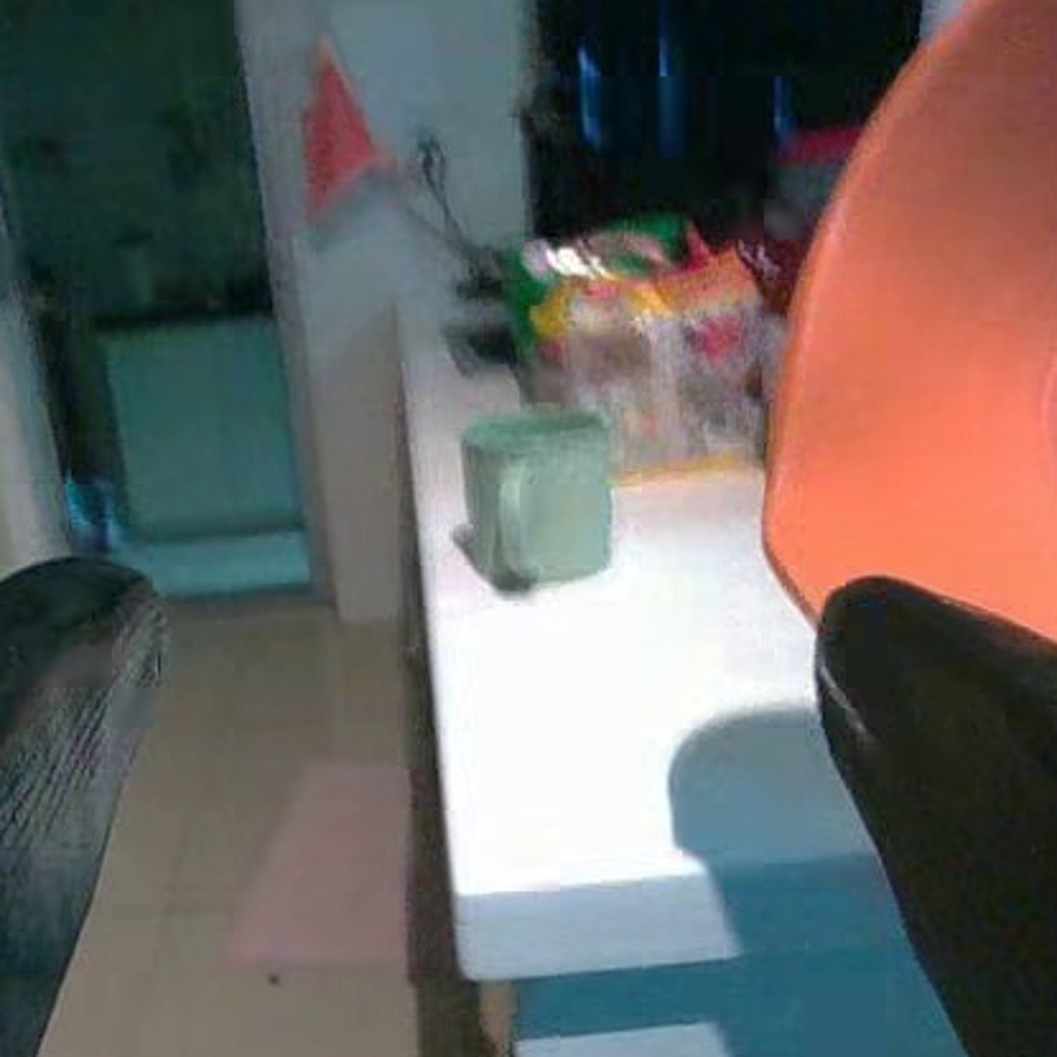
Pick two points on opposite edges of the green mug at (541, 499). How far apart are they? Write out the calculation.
Real size ≈ 7.4 cm
Endpoints: (467, 499), (612, 499)
Apparent size = 612 - 467 = 145 px
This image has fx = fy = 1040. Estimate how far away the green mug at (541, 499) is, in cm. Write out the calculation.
Distance = focal length · real size / apparent size = 1040 · 7.4 / 145 = 53.1 cm
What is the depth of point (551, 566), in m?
0.527
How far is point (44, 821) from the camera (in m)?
0.073
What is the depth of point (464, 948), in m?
0.311
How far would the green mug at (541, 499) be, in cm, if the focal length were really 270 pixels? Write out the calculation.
Distance = focal length · real size / apparent size = 270 · 7.4 / 145 = 13.8 cm
